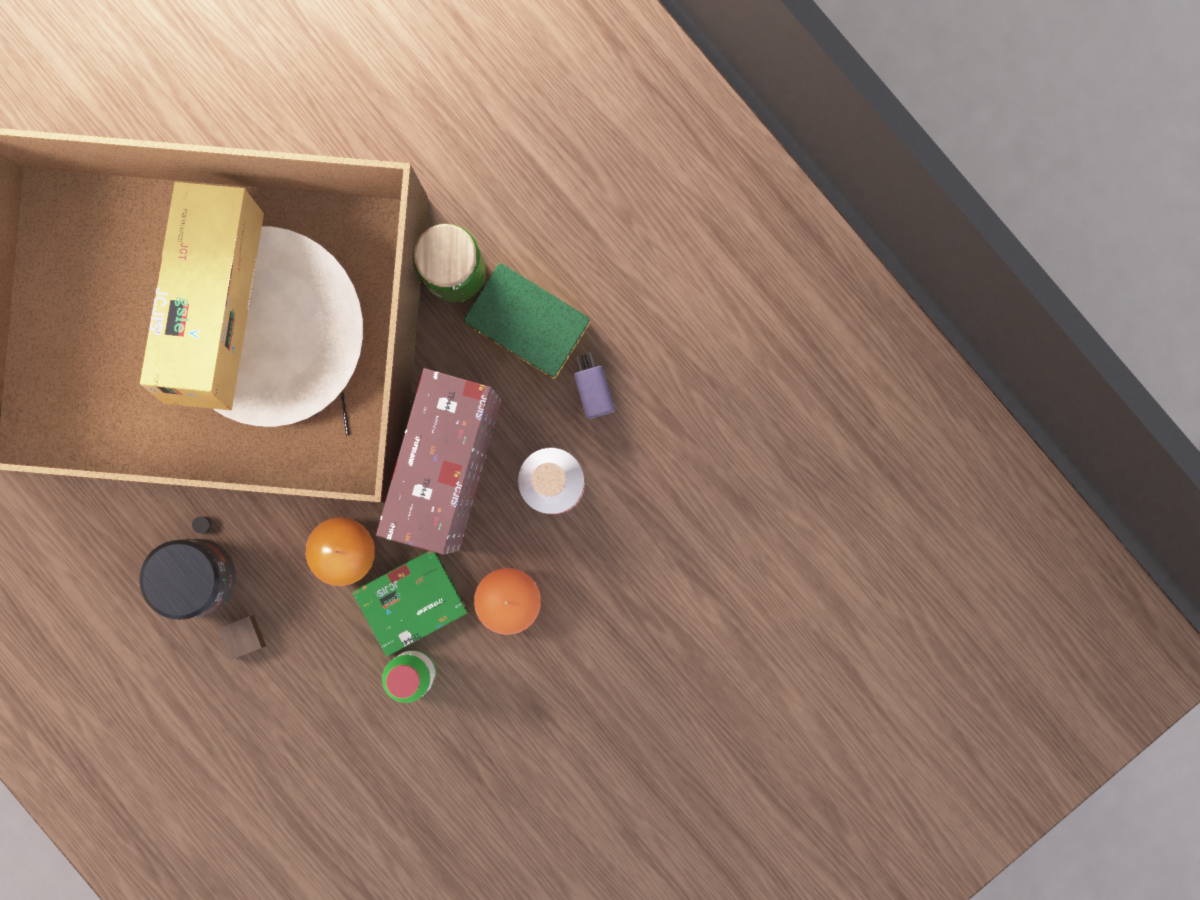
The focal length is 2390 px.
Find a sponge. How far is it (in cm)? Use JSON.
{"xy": [527, 320], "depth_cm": 228.6}
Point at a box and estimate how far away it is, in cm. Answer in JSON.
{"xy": [410, 602], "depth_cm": 228.5}
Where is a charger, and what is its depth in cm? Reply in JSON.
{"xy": [593, 390], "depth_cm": 228.9}
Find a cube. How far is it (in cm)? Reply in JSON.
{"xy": [241, 637], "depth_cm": 228.0}
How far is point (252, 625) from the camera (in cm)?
228.0
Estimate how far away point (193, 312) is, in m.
2.17
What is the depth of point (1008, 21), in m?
2.95
